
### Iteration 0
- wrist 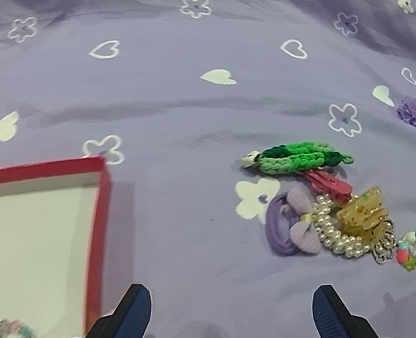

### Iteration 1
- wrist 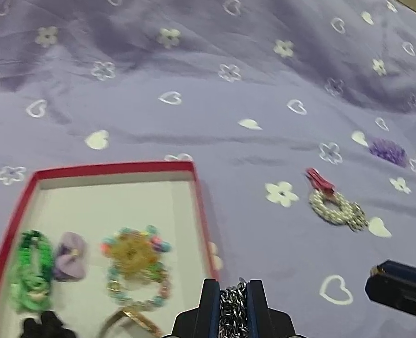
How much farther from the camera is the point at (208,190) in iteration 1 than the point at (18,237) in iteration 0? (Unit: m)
0.175 meters.
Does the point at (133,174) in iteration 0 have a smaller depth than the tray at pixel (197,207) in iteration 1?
Yes.
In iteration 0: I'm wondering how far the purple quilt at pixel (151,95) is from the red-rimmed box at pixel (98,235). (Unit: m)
~0.157 meters.
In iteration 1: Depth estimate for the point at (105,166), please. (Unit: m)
~0.349 meters.
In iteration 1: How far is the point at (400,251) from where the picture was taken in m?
~0.304 meters.
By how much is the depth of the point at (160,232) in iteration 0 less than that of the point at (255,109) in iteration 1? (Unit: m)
0.316 meters.
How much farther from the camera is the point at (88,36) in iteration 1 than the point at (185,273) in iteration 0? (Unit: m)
0.297 meters.
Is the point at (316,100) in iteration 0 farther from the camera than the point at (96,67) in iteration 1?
No.
